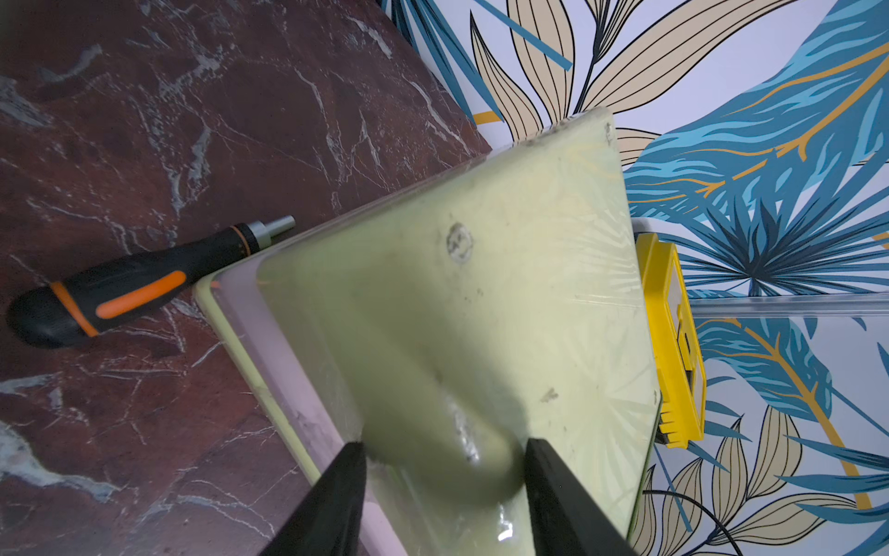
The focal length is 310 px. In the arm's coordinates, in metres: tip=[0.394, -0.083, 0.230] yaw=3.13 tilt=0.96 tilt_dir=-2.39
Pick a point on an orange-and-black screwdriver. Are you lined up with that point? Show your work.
Orange-and-black screwdriver: pixel (120, 299)
Spot straight below the gripper: (444, 452)
Gap right in the image ≈ -0.074 m
Gap up in the image ≈ 0.049 m
Image right, in the arm's axes = (cos(yaw), sin(yaw)) = (cos(3.13), sin(3.13)) = (-1.000, 0.012)
Image up, in the arm's axes = (-sin(yaw), cos(yaw)) = (-0.012, -1.000)
Move = gap right × image right + gap up × image up = -0.074 × (-1.000, 0.012) + 0.049 × (-0.012, -1.000) = (0.073, -0.050) m
New position = tip + move = (0.394, -0.083) + (0.073, -0.050) = (0.467, -0.133) m
Length of the move = √(0.073² + (-0.050)²) = 0.088 m
Lined up (within 0.02 m)? 0.088 ≥ 0.02, so no
